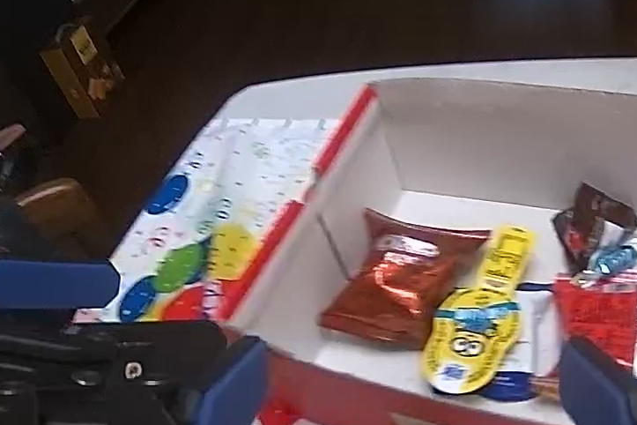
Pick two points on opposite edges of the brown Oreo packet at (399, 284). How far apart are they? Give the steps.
True span ≈ 8.2 cm
Edge pixels: (374, 342), (426, 226)
Apparent span = √((426 - 374)² + (342 - 226)²) = 127 px
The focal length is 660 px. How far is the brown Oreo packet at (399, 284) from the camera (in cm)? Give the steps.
Depth = focal length × true span / apparent span = 660 × 8.2 / 127 = 42.6 cm
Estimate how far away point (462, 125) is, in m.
0.457
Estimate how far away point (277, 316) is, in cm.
38.1
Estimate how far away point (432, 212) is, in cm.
50.5
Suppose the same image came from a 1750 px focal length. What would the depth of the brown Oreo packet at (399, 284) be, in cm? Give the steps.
Depth = focal length × true span / apparent span = 1750 × 8.2 / 127 = 113.0 cm
